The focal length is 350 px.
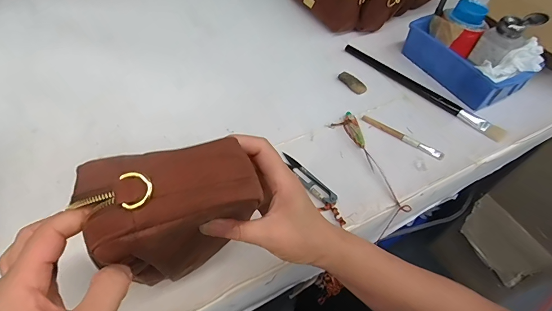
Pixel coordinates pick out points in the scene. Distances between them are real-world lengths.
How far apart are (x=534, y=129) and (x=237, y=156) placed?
0.789m

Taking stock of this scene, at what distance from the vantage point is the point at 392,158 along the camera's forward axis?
0.506 metres

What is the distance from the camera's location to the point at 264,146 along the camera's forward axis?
29.3 centimetres

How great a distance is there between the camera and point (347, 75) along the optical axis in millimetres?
615

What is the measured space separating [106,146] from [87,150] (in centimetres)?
2.4

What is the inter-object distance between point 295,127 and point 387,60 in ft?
0.786

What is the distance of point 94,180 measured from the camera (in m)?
0.226

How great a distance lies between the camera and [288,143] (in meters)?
0.518

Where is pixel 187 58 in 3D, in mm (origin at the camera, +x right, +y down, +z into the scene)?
(-156, -170, 621)

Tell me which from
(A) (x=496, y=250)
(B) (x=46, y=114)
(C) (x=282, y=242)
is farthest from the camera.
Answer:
(A) (x=496, y=250)

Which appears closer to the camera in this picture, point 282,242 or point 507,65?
point 282,242

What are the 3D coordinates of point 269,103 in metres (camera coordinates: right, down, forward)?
(-0.010, -0.084, 0.571)

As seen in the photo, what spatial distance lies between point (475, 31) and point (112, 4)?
26.74 inches

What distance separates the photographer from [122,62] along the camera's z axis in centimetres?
59.6

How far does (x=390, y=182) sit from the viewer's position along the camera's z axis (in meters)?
0.478

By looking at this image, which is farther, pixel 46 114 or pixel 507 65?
pixel 507 65

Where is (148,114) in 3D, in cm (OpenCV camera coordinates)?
(-19.0, -6.1, 52.9)

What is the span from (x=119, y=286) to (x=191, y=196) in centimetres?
6.8

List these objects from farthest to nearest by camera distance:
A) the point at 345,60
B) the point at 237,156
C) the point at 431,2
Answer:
the point at 431,2 > the point at 345,60 > the point at 237,156

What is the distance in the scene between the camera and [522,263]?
3.108 ft

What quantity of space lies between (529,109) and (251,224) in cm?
72.3

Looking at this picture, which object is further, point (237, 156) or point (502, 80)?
point (502, 80)

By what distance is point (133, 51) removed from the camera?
621 millimetres
